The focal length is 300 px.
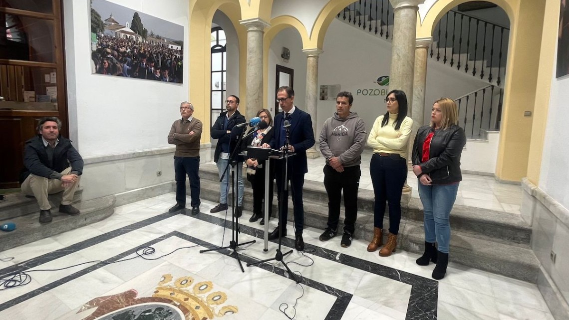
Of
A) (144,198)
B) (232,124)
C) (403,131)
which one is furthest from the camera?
(144,198)

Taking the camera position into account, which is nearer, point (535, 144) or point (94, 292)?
point (94, 292)

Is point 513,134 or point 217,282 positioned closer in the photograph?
point 217,282

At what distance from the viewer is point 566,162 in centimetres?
221

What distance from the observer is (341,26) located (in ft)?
31.3

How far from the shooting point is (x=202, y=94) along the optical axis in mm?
5938

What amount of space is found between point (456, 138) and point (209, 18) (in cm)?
510

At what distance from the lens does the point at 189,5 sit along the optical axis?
550cm

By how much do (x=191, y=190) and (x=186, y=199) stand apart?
0.75 m

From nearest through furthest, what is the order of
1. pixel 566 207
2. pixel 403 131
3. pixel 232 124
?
pixel 566 207 < pixel 403 131 < pixel 232 124

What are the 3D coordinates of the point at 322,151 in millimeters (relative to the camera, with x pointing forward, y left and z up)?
(3254, -403, 96)

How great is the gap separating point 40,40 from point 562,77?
18.9 feet

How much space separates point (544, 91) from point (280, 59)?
709 cm

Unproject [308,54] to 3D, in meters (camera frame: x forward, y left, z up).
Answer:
(7.37, -0.59, 2.56)

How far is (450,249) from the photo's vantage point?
301cm

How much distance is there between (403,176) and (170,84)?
166 inches

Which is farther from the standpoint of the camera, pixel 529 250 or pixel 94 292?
pixel 529 250

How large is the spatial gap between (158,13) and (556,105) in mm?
5340

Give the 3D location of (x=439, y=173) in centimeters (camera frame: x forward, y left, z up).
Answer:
(256, -131, -11)

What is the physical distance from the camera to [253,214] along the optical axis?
404 centimetres

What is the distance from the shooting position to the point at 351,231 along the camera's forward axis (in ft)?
11.2

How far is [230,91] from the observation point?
27.4 ft

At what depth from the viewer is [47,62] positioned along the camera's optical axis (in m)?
3.99
